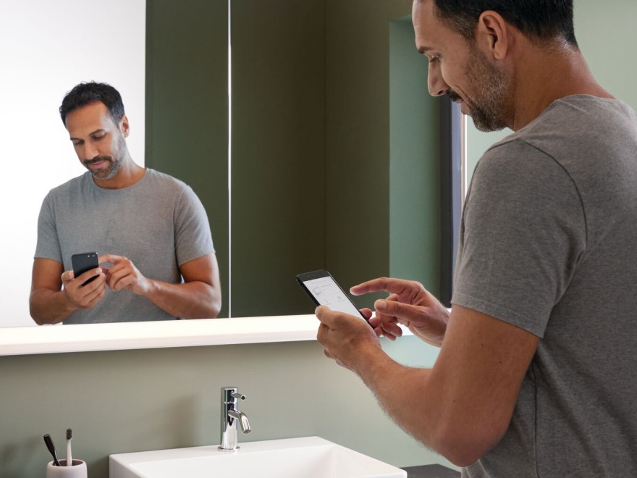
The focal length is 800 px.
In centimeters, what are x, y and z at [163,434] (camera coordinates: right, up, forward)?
(-29, -37, 149)

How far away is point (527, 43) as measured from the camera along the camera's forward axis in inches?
33.6

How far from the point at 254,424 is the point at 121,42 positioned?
768 mm

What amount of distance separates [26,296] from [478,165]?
2.82 feet

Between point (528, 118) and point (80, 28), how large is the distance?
835 millimetres

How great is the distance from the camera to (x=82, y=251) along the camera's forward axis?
1382 mm

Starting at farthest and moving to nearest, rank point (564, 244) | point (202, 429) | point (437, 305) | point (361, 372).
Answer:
point (202, 429) → point (437, 305) → point (361, 372) → point (564, 244)

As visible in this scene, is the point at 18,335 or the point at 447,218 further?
the point at 447,218

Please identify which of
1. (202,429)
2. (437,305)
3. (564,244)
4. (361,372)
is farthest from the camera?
(202,429)

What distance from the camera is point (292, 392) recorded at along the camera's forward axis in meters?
1.60

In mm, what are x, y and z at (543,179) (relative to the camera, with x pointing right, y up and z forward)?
(208, 55, 743)

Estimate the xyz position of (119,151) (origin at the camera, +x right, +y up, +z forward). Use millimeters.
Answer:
(-356, 156, 1413)

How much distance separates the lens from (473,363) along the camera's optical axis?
0.74 metres

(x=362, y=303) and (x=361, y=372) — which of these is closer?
(x=361, y=372)

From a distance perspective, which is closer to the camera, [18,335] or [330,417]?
[18,335]

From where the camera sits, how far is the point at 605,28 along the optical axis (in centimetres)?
199

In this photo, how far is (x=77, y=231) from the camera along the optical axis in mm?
1378

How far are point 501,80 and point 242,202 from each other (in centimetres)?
74

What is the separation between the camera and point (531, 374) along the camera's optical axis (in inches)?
31.2

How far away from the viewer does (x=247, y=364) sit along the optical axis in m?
1.56

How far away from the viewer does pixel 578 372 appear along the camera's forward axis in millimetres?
785

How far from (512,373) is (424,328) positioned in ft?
1.39

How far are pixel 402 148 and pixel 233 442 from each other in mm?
686
